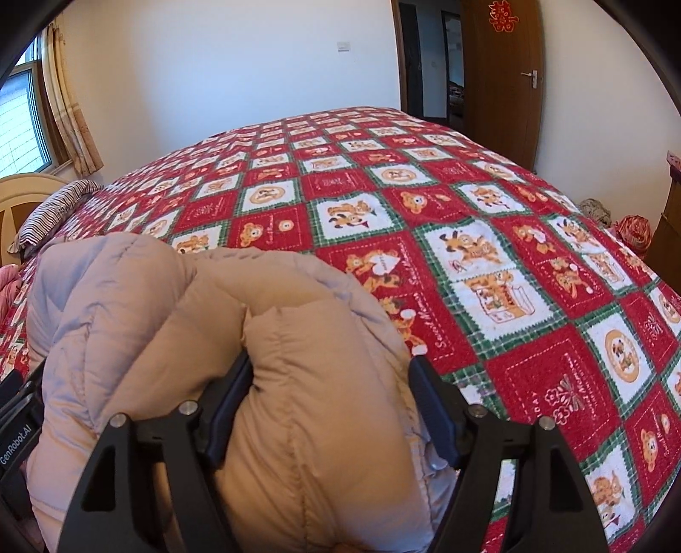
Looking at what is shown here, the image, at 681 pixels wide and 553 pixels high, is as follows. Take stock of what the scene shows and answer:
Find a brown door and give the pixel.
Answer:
(502, 81)

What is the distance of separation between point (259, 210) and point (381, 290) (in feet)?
0.667

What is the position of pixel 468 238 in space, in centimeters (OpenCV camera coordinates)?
(13.2, -5.1, 23.0)

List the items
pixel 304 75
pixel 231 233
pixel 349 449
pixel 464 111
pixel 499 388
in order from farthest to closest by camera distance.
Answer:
1. pixel 464 111
2. pixel 304 75
3. pixel 231 233
4. pixel 499 388
5. pixel 349 449

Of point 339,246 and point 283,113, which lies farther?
point 283,113

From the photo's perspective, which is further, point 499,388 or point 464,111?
point 464,111

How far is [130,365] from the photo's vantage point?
0.068 m

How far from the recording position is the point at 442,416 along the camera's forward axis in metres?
0.068

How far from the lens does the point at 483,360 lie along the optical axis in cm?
14.6

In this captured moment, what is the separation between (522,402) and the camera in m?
0.120

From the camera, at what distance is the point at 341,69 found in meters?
1.449

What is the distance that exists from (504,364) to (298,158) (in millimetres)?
472

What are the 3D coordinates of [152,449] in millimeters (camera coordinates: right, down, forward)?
(-52, 46, 50)

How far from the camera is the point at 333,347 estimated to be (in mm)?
88

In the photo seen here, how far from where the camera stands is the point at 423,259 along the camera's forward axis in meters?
0.218

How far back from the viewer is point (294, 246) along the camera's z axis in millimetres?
250

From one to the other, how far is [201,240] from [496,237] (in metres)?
0.330

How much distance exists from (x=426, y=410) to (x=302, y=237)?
21.3cm
